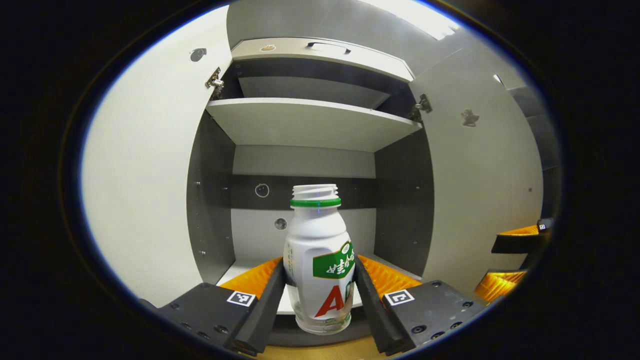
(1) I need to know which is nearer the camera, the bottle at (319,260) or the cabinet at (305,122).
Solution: The bottle.
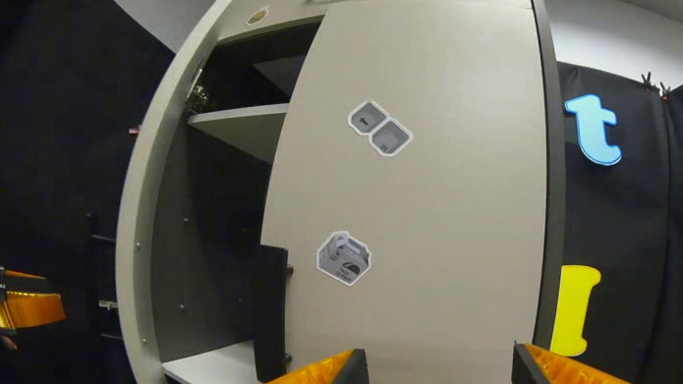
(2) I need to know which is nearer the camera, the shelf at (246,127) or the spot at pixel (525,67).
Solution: The spot at pixel (525,67).
